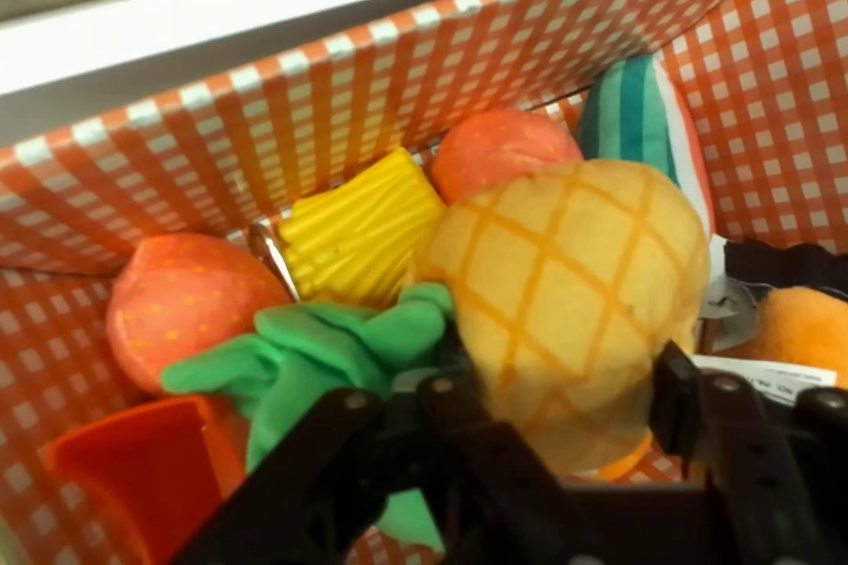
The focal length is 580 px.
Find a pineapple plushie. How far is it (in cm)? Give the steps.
Location: (568, 256)
Edges: (518, 179), (648, 411)
Span in pixels = sqrt((648 - 518)**2 + (411 - 179)**2) = 266 px
True span ~ 6.8 cm
Depth = focal length * true span / span in pixels = 580 * 6.8 / 266 = 14.8 cm
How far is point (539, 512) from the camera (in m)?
0.080
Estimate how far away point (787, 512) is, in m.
0.080
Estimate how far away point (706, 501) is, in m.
0.093
